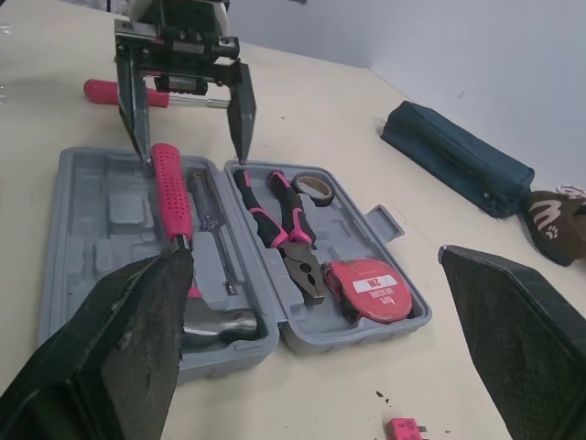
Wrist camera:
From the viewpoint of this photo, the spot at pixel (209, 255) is 0.250 meters away.
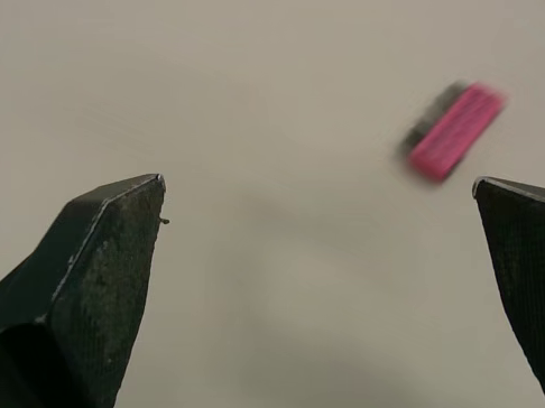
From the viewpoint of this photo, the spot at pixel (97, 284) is 0.065 meters away.
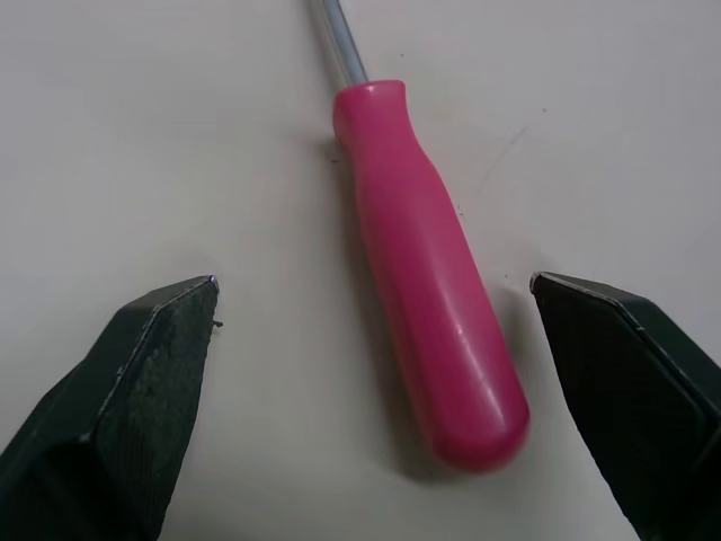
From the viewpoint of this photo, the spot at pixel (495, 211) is 0.112 meters away.
